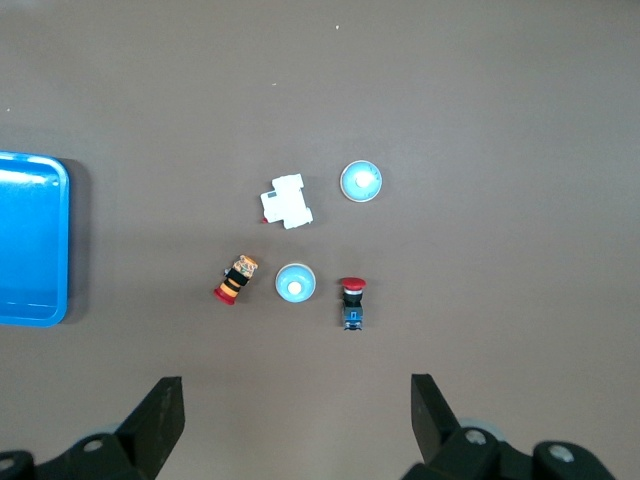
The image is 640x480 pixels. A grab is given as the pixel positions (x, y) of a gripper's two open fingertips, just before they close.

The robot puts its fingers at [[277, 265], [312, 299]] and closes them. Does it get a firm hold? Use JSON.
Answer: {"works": true}

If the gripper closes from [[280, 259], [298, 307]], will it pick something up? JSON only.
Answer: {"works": true}

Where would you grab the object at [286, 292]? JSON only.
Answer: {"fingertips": [[270, 277], [320, 285]]}

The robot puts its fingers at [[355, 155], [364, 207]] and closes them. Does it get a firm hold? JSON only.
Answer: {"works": true}

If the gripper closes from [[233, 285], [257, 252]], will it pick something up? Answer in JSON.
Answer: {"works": false, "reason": "finger_hits_object"}

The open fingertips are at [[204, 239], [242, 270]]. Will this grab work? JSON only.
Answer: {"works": false, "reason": "finger_hits_object"}

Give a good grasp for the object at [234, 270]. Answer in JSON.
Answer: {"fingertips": [[221, 266], [252, 285]]}

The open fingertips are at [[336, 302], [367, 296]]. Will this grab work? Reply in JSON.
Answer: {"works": true}

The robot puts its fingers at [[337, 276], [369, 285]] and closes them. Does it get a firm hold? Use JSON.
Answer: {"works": true}

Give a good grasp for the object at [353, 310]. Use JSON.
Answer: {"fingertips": [[336, 301], [366, 301]]}

